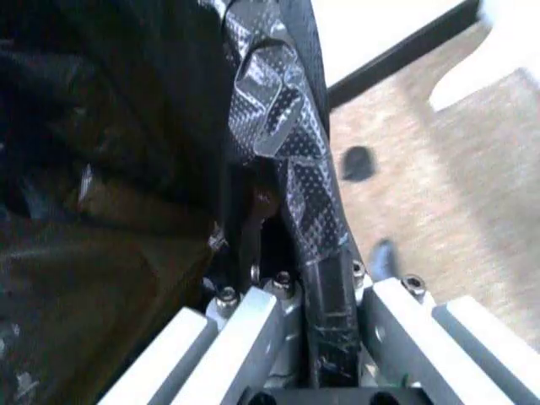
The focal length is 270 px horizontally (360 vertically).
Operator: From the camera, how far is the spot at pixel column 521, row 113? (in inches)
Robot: 18.3 in
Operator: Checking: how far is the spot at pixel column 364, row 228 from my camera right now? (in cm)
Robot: 49.9 cm
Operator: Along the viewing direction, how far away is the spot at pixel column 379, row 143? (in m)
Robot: 0.545 m
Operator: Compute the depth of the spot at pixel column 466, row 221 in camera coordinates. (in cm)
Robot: 44.0 cm
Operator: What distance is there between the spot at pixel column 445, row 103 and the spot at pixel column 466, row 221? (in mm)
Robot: 184 mm
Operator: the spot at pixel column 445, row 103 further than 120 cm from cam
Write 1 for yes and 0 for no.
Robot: 0
